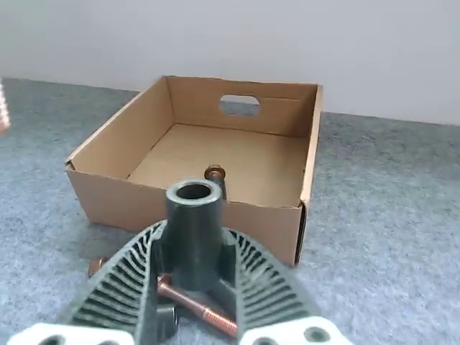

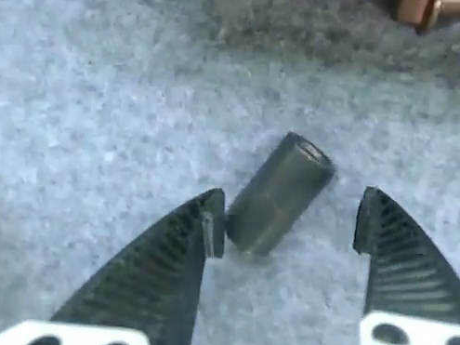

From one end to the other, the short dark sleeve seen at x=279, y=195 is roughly 1.6in.
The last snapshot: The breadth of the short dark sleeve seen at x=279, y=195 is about 0.7in.
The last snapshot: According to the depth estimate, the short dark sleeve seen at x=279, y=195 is 5.0in from the camera.
